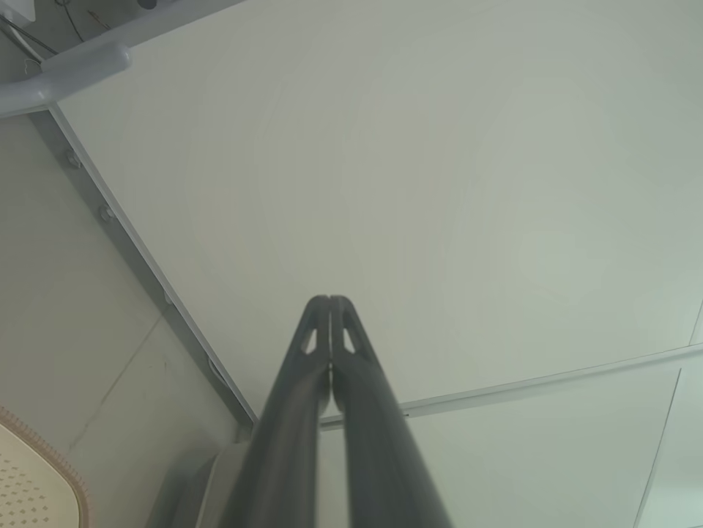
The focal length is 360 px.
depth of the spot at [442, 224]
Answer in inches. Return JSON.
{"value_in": 25.0}

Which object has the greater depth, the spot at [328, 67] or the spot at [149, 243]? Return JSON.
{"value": "spot at [149, 243]"}

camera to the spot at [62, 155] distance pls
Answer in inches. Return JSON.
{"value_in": 22.9}

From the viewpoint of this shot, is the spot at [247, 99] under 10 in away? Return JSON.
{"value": false}

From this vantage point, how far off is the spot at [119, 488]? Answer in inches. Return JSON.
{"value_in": 21.9}

